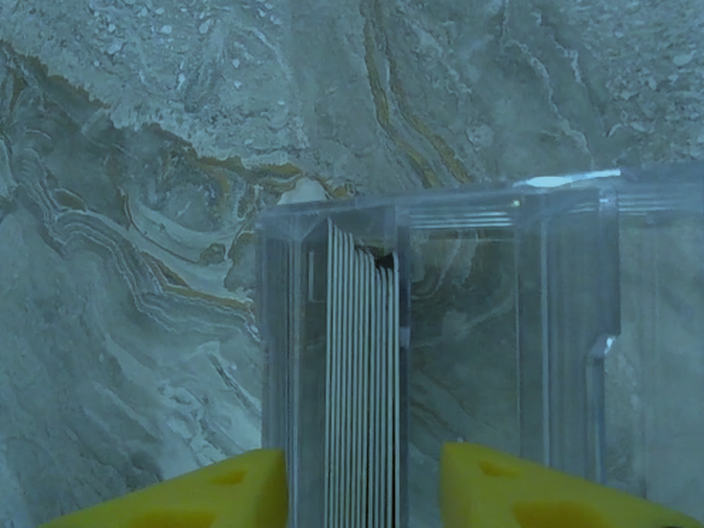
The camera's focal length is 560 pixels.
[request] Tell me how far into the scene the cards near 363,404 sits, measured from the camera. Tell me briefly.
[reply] Looks like 4.7 inches.
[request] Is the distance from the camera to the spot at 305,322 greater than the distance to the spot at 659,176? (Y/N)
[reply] Y
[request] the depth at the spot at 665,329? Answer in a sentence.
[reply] I'd say 4.9 inches.
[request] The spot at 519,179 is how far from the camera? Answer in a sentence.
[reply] It's roughly 5.5 inches from the lens.
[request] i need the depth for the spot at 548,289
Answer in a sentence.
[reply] That's 5.3 inches.
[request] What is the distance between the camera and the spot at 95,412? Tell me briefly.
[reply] Close to 7.4 inches.
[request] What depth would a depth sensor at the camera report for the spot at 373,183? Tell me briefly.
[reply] Around 6.1 inches.
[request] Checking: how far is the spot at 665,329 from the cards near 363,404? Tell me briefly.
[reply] Around 2.8 inches, point to point.
